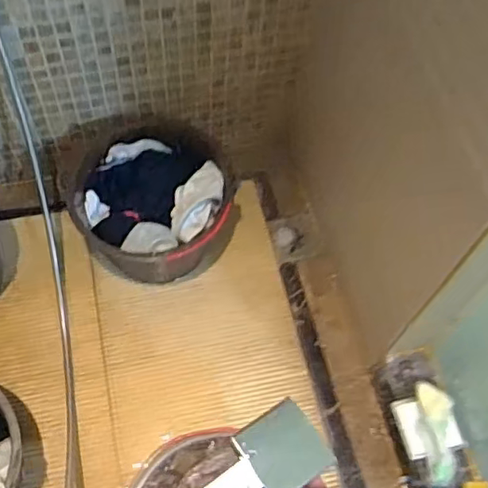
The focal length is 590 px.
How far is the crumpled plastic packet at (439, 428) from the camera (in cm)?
86.7
